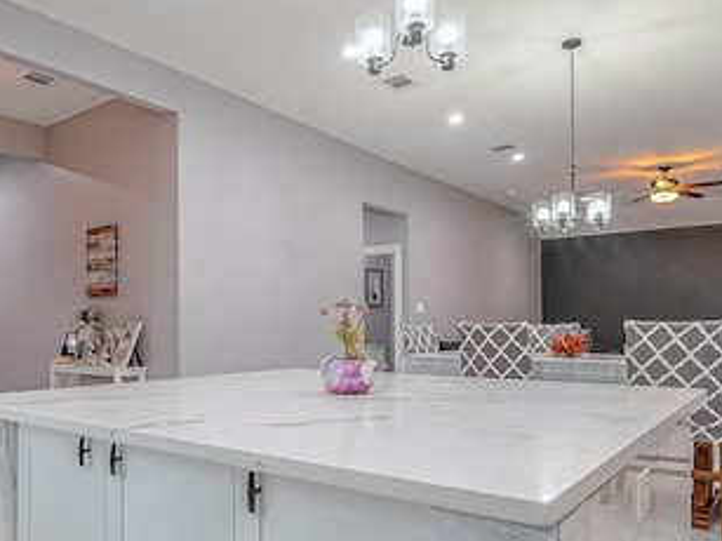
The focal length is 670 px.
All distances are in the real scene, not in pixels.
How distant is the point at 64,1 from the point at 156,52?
2.50ft

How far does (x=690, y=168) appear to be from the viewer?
7.63 meters

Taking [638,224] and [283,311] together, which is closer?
[283,311]

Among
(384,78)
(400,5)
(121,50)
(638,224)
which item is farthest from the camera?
(638,224)

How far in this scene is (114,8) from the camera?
3.52 meters

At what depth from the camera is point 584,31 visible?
162 inches

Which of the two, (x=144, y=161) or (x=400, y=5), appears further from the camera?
(x=144, y=161)

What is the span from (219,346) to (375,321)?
3981mm

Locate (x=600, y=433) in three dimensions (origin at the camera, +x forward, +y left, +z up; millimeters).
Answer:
(1323, -437, -305)

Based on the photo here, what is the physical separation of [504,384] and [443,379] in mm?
245

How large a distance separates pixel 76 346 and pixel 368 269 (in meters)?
4.10

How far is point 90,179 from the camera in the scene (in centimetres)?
502

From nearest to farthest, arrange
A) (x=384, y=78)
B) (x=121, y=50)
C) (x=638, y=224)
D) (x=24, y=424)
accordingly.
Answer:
(x=24, y=424)
(x=121, y=50)
(x=384, y=78)
(x=638, y=224)

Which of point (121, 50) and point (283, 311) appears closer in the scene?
point (121, 50)

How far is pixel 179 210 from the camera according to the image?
4.36 metres

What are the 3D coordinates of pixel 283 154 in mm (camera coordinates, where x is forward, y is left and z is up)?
(5381, 648, 935)

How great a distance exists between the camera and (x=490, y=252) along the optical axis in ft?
30.6

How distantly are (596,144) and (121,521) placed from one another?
6106 millimetres

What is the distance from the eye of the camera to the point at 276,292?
519 cm

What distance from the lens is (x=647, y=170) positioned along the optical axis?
25.4 feet

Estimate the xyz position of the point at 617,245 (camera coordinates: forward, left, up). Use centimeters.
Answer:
(1087, -383, 38)

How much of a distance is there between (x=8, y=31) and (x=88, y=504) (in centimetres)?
286

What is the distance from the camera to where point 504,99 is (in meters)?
5.30
